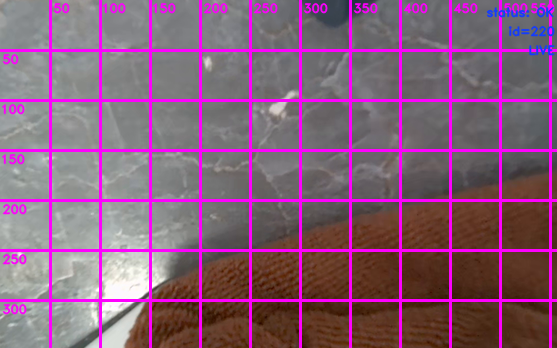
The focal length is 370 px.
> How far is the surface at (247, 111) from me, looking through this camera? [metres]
0.093
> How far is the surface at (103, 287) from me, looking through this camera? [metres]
0.098
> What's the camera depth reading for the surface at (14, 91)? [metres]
0.087
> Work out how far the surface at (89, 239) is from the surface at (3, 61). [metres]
0.047
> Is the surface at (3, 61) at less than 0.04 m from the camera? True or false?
false
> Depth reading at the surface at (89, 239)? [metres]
0.095
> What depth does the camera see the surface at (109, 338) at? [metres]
0.098
